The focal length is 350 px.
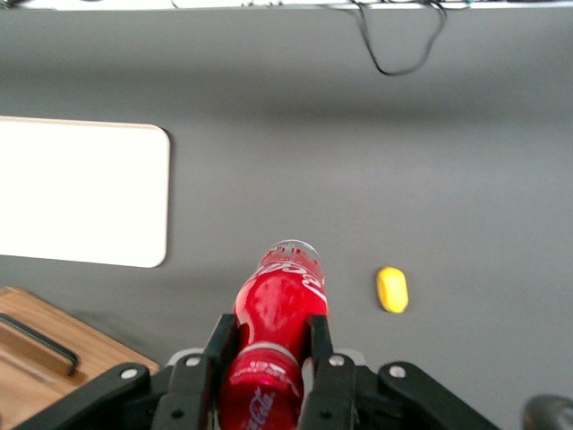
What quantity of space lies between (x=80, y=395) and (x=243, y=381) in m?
0.045

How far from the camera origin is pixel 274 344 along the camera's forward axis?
120 mm

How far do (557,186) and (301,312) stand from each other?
671 millimetres

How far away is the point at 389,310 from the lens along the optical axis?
60.4 centimetres

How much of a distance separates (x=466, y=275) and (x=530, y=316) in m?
0.141

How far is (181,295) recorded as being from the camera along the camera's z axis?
0.659 metres

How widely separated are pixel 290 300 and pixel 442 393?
2.66 inches

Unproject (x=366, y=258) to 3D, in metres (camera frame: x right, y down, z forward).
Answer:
(0.140, 0.079, 0.636)

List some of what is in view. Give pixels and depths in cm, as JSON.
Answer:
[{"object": "coke bottle", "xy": [277, 313], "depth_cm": 13.6}, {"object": "tray", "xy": [81, 191], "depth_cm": 65.6}]

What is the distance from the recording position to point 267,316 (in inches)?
5.33

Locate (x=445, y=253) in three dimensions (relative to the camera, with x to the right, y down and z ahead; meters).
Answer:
(0.283, 0.069, 0.628)

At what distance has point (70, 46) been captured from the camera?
0.640 m

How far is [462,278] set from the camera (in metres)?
0.629

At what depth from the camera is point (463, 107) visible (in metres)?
0.609

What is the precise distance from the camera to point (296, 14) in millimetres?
614
